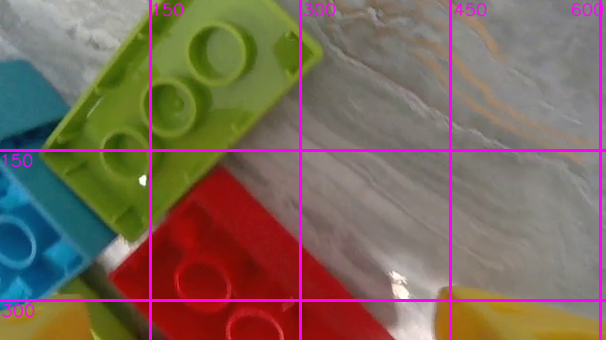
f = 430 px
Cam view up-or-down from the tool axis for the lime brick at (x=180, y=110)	up
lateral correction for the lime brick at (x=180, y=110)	left
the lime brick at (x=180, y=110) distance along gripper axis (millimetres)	22
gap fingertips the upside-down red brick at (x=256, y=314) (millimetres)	2
